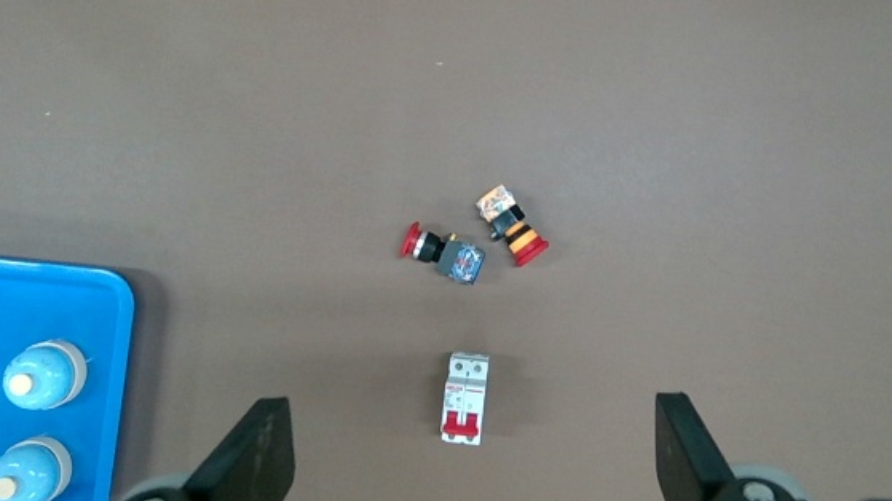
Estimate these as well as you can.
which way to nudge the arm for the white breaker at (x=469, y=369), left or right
left
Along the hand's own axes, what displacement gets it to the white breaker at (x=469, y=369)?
26 millimetres to the left, then 161 millimetres down, then 391 millimetres forward
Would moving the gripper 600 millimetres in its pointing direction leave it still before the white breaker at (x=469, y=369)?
nope
